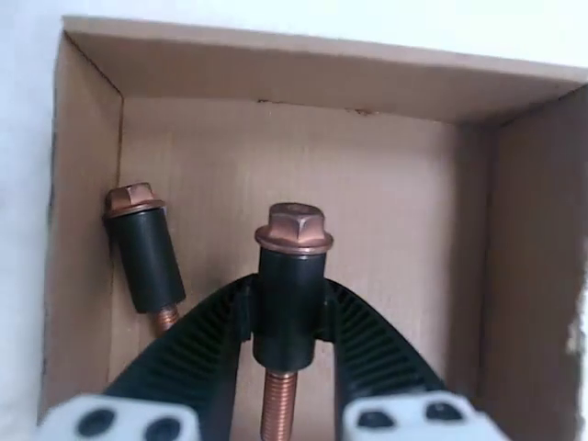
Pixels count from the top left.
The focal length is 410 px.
[request] What's the distance from my viewpoint to the point at (524, 419)?
[reply] 148 mm
[request] What's the distance from my viewpoint to the point at (227, 121)?
[reply] 158 mm
[request] What's the distance from my viewpoint to the cardboard box @ (275, 73)?
[reply] 129 mm
[request] What's the distance from my viewpoint to the point at (560, 284)?
[reply] 134 mm
[request] What's the distance from my viewpoint to the point at (76, 41)?
[reply] 113 mm
[request] What's the distance from my viewpoint to the point at (43, 372)?
[reply] 113 mm
[request] Is it more than 190 mm from the camera to the point at (94, 257)? True or false?
[reply] false
